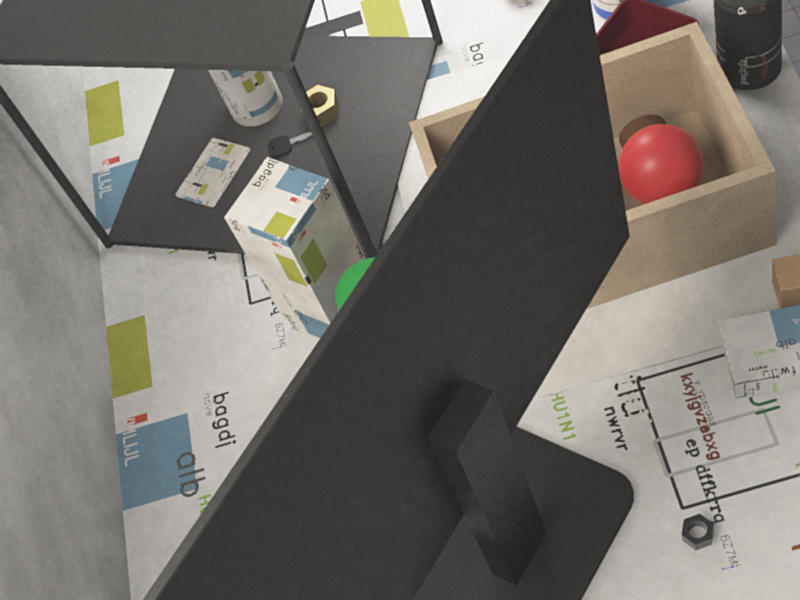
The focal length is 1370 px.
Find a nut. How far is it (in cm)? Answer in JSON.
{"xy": [326, 109], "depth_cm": 153.3}
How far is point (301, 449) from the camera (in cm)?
84.6
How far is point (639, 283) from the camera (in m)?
1.333
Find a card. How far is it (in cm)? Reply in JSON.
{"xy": [213, 172], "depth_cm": 154.9}
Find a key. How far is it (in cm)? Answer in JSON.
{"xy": [285, 144], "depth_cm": 154.2}
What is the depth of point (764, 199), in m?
1.270
